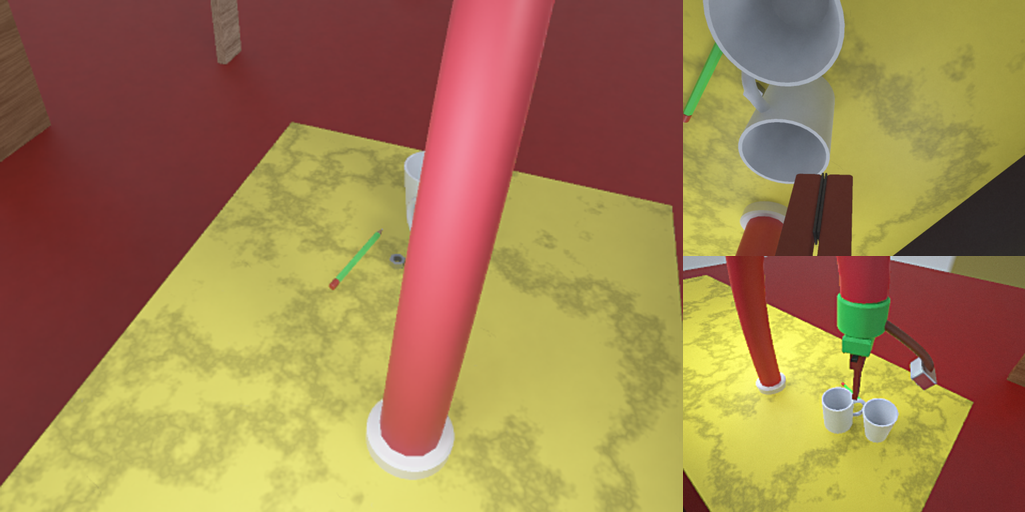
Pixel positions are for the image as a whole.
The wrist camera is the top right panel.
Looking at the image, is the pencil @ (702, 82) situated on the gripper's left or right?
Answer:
left
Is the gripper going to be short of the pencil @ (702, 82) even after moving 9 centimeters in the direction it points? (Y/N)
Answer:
Y
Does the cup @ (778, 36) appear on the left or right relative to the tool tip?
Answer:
left
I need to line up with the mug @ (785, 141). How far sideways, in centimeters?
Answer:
6.4 left
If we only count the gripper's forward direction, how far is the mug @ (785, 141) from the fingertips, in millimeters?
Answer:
124
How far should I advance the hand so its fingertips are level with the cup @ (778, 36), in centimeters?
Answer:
13.0
